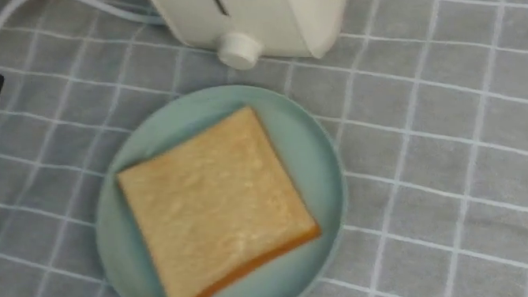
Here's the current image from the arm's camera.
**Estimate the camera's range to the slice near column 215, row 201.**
Approximately 48.5 cm.

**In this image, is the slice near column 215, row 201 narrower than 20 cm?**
Yes.

